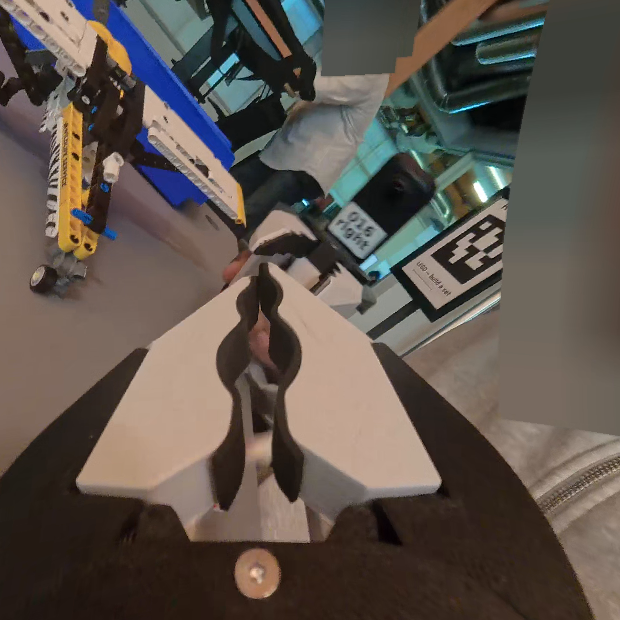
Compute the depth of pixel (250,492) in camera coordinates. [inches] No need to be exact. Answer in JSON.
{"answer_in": 9}
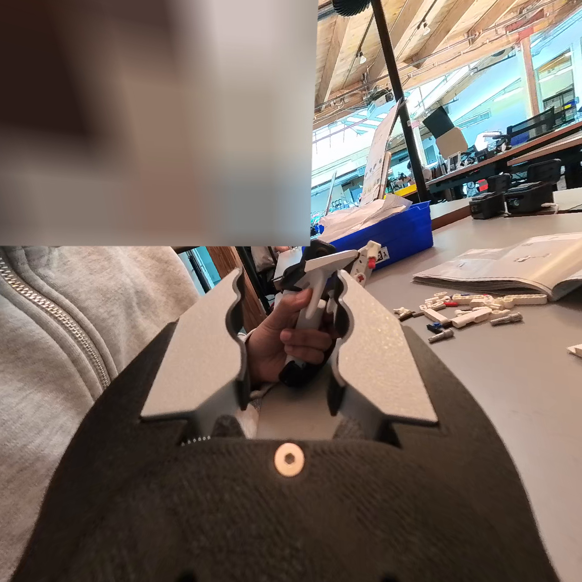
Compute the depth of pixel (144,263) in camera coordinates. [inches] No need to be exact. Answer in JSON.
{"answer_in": 10}
